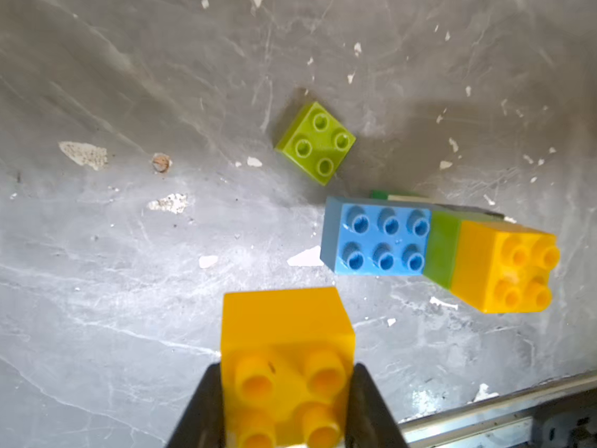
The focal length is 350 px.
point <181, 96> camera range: 0.18 meters
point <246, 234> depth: 0.21 meters
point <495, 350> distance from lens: 0.30 meters
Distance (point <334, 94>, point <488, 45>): 0.12 meters
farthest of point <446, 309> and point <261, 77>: Point <446, 309>
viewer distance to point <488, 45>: 0.24 meters
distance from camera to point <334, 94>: 0.21 meters
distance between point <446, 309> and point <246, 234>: 0.16 meters
